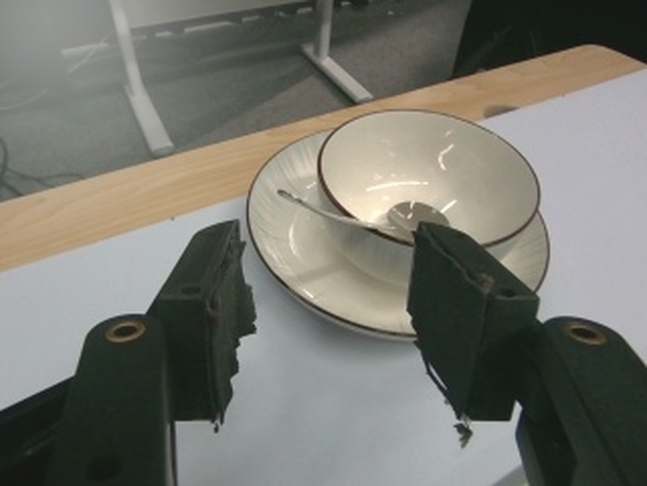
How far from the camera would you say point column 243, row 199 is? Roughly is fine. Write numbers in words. twelve inches
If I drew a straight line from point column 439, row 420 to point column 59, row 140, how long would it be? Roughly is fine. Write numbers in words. sixty inches
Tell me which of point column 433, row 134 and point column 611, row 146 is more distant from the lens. point column 611, row 146
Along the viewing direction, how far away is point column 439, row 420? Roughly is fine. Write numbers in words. nine inches
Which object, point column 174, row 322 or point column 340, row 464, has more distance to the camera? point column 340, row 464
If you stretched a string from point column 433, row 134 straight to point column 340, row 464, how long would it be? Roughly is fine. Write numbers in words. seven inches
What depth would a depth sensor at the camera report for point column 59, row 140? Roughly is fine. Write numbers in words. fifty-three inches
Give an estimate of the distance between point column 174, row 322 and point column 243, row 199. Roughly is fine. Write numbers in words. ten inches
